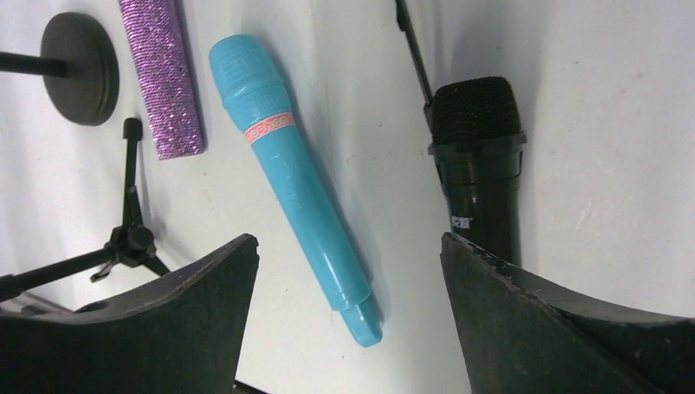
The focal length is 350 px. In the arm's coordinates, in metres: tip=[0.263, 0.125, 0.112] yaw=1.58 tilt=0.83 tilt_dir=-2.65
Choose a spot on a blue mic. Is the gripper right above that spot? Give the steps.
Blue mic: pixel (294, 172)
Going straight down, the gripper lands at: (417, 201)
Gap right in the image ≈ -0.076 m
Gap up in the image ≈ 0.019 m
Image right, in the arm's axes = (cos(yaw), sin(yaw)) = (cos(1.58), sin(1.58)) = (-0.009, 1.000)
Image up, in the arm's axes = (-sin(yaw), cos(yaw)) = (-1.000, -0.009)
Move = gap right * image right + gap up * image up = -0.076 * (-0.009, 1.000) + 0.019 * (-1.000, -0.009) = (-0.018, -0.076) m
New position = tip + move = (0.263, 0.125) + (-0.018, -0.076) = (0.245, 0.049) m
Length of the move = sqrt((-0.018)^2 + (-0.076)^2) = 0.078 m
Lined up (within 0.02 m)? 0.078 >= 0.02, so no
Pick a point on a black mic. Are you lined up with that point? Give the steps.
Black mic: pixel (479, 164)
Going straight down, the gripper lands at: (417, 201)
Gap right in the image ≈ 0.044 m
Gap up in the image ≈ 0.030 m
Image right, in the arm's axes = (cos(yaw), sin(yaw)) = (cos(1.58), sin(1.58)) = (-0.009, 1.000)
Image up, in the arm's axes = (-sin(yaw), cos(yaw)) = (-1.000, -0.009)
Move = gap right * image right + gap up * image up = 0.044 * (-0.009, 1.000) + 0.030 * (-1.000, -0.009) = (-0.030, 0.044) m
New position = tip + move = (0.263, 0.125) + (-0.030, 0.044) = (0.233, 0.169) m
Length of the move = sqrt((-0.030)^2 + 0.044^2) = 0.053 m
Lined up (within 0.02 m)? 0.053 >= 0.02, so no
